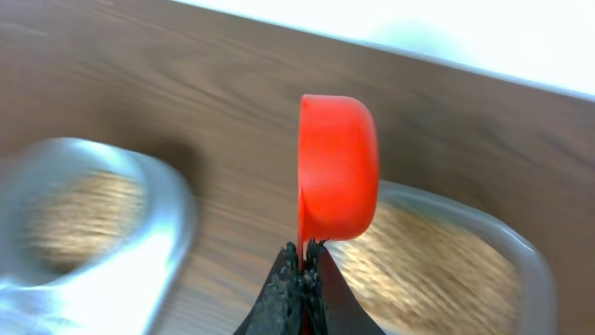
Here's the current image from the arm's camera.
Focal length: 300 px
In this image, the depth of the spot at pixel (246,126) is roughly 362 mm.
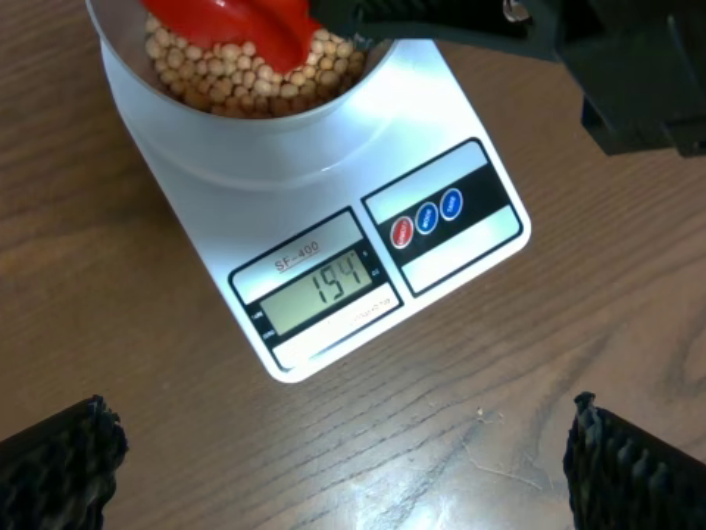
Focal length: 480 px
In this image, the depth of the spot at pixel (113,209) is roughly 240 mm.
